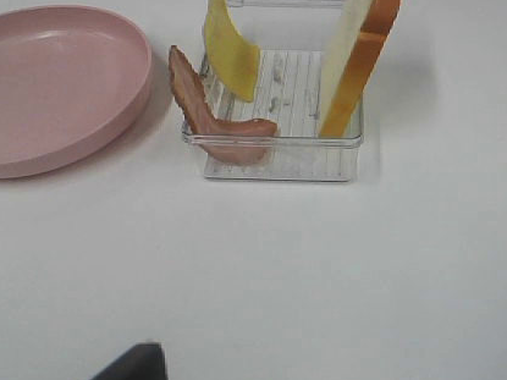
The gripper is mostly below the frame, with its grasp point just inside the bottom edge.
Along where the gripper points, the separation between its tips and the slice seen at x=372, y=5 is three hundred forty-three millimetres.
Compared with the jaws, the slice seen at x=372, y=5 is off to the right.
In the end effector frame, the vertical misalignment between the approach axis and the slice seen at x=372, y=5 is fifty-nine millimetres up.
